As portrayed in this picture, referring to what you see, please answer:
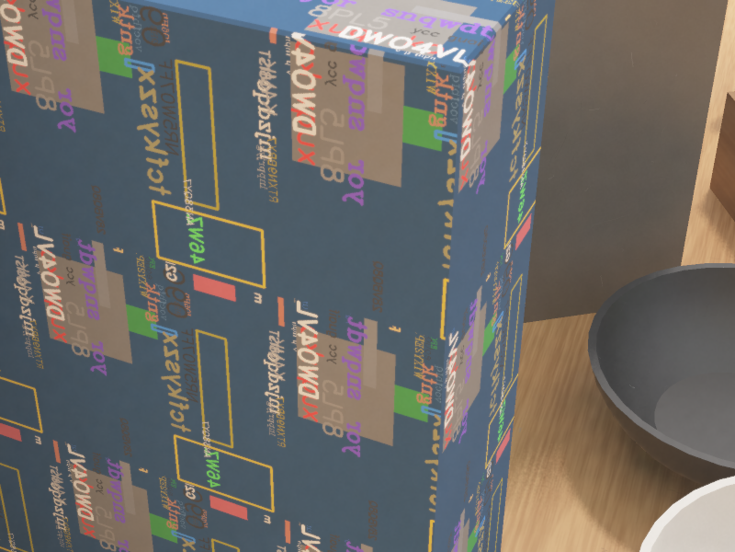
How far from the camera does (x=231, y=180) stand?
0.990 ft

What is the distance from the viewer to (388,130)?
0.277 metres

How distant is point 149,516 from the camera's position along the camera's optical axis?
381 millimetres

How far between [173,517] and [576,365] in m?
0.212

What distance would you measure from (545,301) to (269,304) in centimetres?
25.6

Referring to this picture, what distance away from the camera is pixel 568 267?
0.547 m

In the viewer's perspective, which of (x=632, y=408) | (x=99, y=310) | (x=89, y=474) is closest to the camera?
(x=99, y=310)

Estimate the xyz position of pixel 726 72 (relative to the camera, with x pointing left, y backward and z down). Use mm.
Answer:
(-194, -741, -110)

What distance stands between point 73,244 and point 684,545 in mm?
214

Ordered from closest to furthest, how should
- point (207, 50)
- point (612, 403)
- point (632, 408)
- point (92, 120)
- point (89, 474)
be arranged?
1. point (207, 50)
2. point (92, 120)
3. point (89, 474)
4. point (612, 403)
5. point (632, 408)

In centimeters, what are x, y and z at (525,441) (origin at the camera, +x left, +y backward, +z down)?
(-5.8, -50.1, 6.0)

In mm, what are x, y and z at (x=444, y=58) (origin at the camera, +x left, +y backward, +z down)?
(-15, -266, -42)

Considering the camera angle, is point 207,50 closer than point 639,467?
Yes

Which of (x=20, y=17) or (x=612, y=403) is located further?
(x=612, y=403)

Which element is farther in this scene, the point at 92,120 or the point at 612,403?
the point at 612,403

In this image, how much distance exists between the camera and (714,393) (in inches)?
20.40

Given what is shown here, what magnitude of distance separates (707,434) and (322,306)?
0.237 metres

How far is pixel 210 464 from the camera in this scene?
357mm

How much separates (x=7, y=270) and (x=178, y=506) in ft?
0.259

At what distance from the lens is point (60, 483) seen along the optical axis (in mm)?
390

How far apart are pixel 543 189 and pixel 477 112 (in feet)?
0.809

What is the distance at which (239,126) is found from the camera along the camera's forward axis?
11.52 inches

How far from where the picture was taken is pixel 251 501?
1.177 ft
